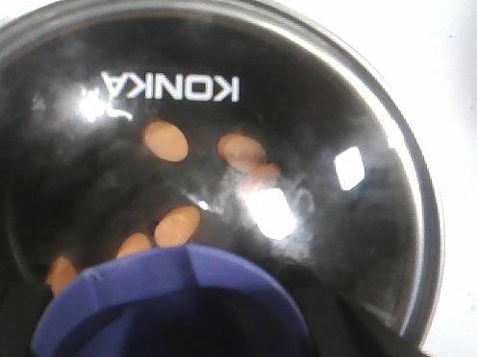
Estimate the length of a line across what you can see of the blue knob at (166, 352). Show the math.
Physical span ≈ 5.2 cm
Edge pixels: (34, 352), (308, 352)
Span in pixels = 308 - 34 = 274 px
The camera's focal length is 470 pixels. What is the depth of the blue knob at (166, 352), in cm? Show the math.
Depth = focal length × physical span / span in pixels = 470 × 5.2 / 274 = 8.9 cm
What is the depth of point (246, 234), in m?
0.234
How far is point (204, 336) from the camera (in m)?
0.095
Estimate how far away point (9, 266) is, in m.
0.223
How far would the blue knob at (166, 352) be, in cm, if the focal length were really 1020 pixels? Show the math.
Depth = focal length × physical span / span in pixels = 1020 × 5.2 / 274 = 19.4 cm
